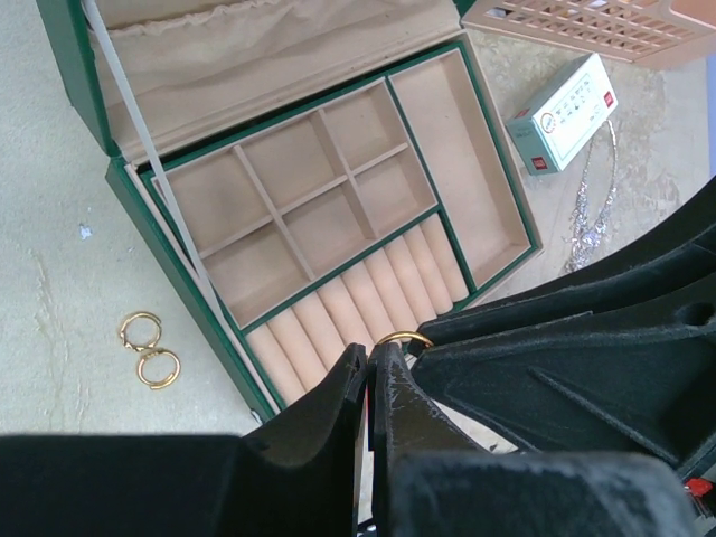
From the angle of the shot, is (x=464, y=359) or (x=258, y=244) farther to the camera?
(x=258, y=244)

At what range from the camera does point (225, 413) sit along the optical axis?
30.2 cm

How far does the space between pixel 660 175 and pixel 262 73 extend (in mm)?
493

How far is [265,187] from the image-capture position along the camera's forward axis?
267 millimetres

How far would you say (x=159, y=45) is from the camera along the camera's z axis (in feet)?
0.622

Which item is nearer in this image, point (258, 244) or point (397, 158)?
point (258, 244)

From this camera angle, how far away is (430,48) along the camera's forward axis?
302 millimetres

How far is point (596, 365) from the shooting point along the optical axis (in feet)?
0.439

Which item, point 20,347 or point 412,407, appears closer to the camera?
point 412,407

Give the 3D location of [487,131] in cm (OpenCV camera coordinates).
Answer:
(8.9, -9.4, 32.4)

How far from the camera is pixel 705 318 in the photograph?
117 millimetres

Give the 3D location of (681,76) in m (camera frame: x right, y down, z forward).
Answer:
(0.394, -0.234, 0.549)

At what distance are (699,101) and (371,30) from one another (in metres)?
0.526

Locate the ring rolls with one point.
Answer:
(363, 297)

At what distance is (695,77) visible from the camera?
56.5 cm

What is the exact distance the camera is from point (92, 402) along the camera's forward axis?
269 millimetres

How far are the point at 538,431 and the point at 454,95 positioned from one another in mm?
246

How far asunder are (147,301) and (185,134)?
10.3cm
